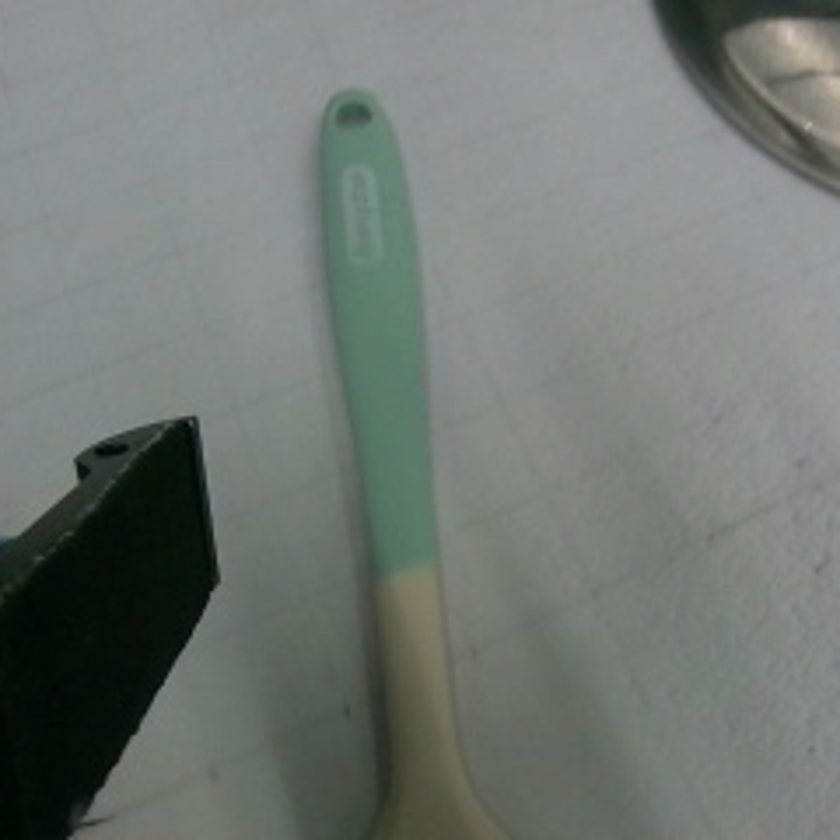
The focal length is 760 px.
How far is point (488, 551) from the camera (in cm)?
14.0
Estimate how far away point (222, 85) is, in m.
0.175
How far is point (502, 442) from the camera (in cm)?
14.7
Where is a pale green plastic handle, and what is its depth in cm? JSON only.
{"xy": [369, 208], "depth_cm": 16.4}
